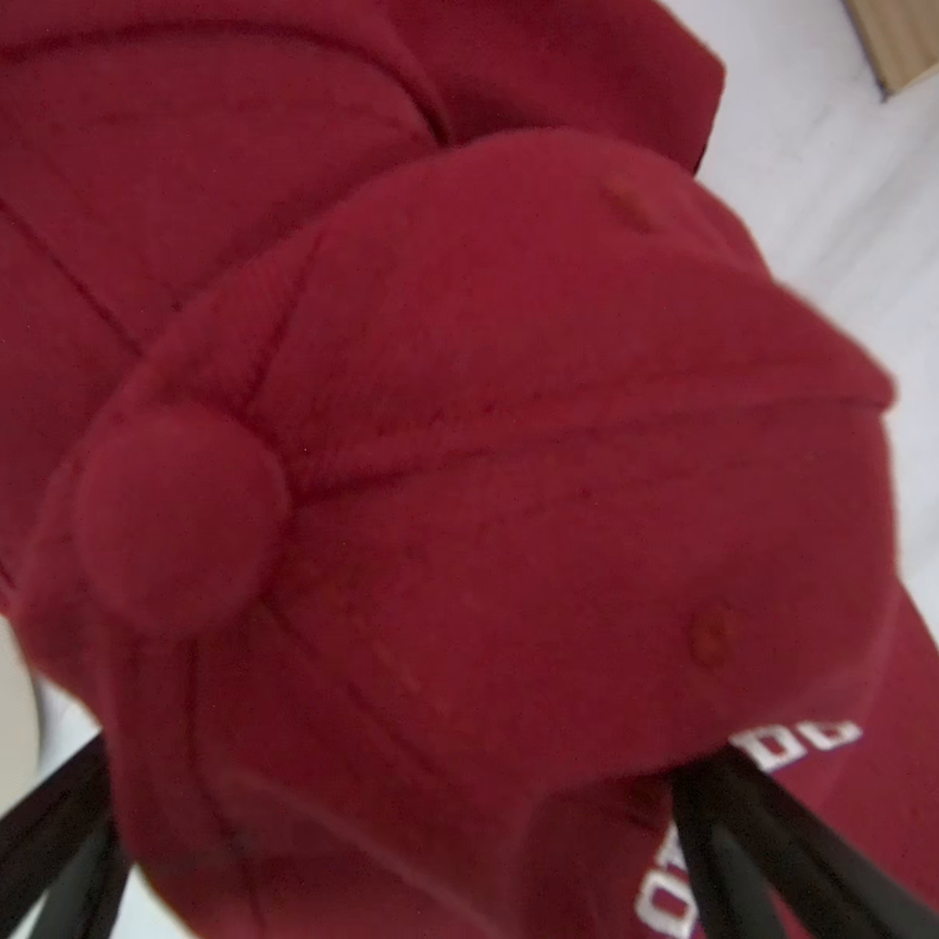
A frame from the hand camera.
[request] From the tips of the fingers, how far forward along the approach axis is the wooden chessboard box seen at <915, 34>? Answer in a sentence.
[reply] Counting only the direction the gripper points, the wooden chessboard box seen at <915, 34> is ahead of the jaw tips by 9.9 centimeters.
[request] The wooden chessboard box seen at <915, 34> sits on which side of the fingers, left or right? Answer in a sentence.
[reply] The wooden chessboard box seen at <915, 34> lies to the gripper's right.
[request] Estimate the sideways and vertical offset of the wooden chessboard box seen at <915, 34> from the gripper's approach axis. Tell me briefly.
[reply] You'd move 12.7 centimeters to the right and 11.6 centimeters up.
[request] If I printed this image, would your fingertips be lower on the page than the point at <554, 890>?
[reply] No.
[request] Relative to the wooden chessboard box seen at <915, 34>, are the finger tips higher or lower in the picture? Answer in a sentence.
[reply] The finger tips are lower in the picture.
